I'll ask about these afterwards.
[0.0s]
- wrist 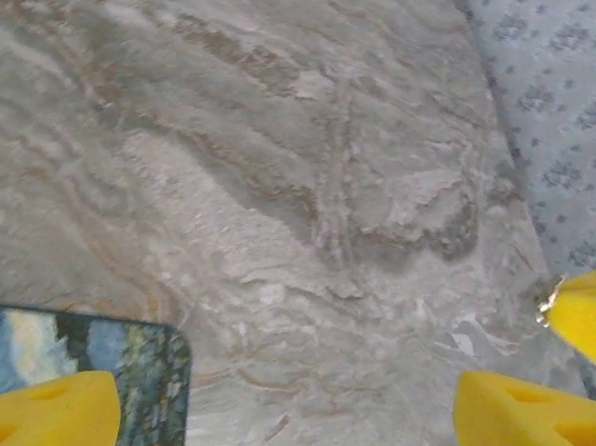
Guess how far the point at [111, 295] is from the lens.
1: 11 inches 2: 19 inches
1
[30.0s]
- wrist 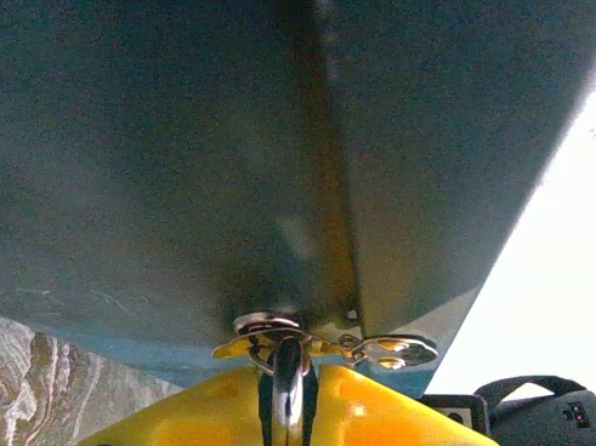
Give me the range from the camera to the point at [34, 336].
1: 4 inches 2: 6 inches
1
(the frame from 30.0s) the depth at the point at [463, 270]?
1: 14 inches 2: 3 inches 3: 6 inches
2
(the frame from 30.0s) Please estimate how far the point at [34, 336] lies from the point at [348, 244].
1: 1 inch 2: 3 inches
2
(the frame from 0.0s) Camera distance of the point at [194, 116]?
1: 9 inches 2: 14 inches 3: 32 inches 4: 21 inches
2
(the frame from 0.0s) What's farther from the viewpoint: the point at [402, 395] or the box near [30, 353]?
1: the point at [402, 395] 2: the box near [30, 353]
1
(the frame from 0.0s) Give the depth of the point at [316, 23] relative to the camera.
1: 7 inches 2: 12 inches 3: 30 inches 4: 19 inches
4
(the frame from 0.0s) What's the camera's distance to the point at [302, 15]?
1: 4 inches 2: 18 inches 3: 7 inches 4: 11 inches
2
